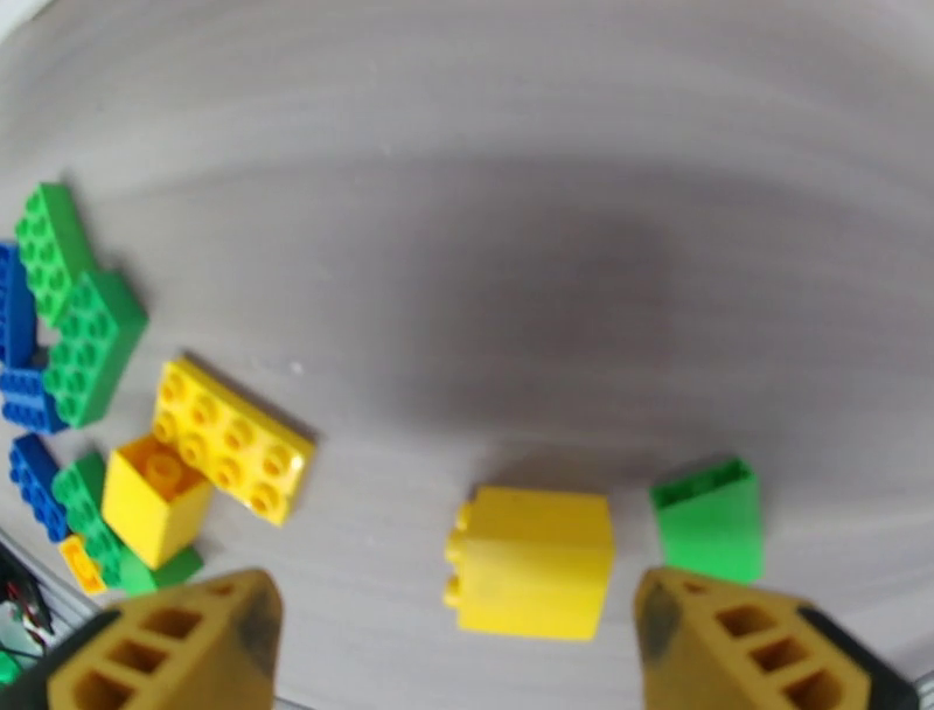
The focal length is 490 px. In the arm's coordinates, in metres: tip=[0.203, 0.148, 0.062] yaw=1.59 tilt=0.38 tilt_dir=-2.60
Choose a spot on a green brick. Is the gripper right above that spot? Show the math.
Green brick: pixel (708, 519)
Where the gripper would land: (489, 551)
Error right in the picture ≈ 0.059 m
Error up in the picture ≈ 0.000 m
Picture right, in the arm's axes = (cos(yaw), sin(yaw)) = (cos(1.59), sin(1.59)) = (-0.019, 1.000)
Picture up, in the arm's axes = (-sin(yaw), cos(yaw)) = (-1.000, -0.019)
Move = error right * picture right + error up * picture up = 0.059 * (-0.019, 1.000) + 0.000 * (-1.000, -0.019) = (-0.001, 0.059) m
New position = tip + move = (0.203, 0.148) + (-0.001, 0.059) = (0.202, 0.207) m
Distance to move = sqrt((-0.001)^2 + 0.059^2) = 0.059 m
Lined up (within 0.02 m)? 0.059 >= 0.02, so no
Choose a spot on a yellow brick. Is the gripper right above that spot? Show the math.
Yellow brick: pixel (530, 561)
Where the gripper would land: (489, 551)
Error right in the picture ≈ 0.010 m
Error up in the picture ≈ -0.002 m
Picture right, in the arm's axes = (cos(yaw), sin(yaw)) = (cos(1.59), sin(1.59)) = (-0.019, 1.000)
Picture up, in the arm's axes = (-sin(yaw), cos(yaw)) = (-1.000, -0.019)
Move = error right * picture right + error up * picture up = 0.010 * (-0.019, 1.000) + (-0.002) * (-1.000, -0.019) = (0.002, 0.010) m
New position = tip + move = (0.203, 0.148) + (0.002, 0.010) = (0.205, 0.158) m
Distance to move = sqrt(0.002^2 + 0.010^2) = 0.010 m
Lined up (within 0.02 m)? 0.010 < 0.02, so yes
